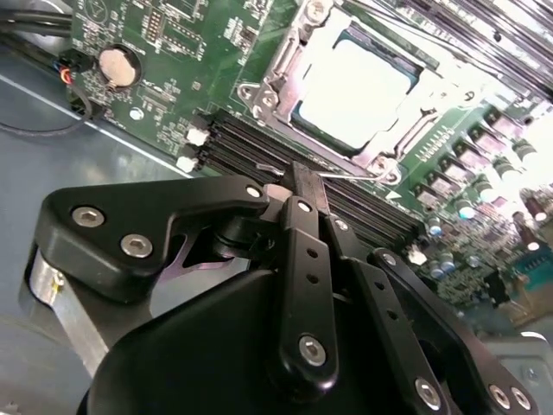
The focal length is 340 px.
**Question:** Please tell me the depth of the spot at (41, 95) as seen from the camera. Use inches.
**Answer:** It's roughly 7.9 in from the lens.

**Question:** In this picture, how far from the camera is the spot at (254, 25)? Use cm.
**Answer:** That's 16.1 cm.

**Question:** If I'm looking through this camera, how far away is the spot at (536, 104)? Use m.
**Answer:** I'd estimate 0.158 m.

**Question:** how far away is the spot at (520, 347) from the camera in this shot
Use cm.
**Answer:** It's about 18.7 cm away.

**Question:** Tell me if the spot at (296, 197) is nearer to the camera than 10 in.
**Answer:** Yes

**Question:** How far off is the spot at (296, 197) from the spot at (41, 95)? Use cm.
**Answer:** Roughly 17.7 cm.

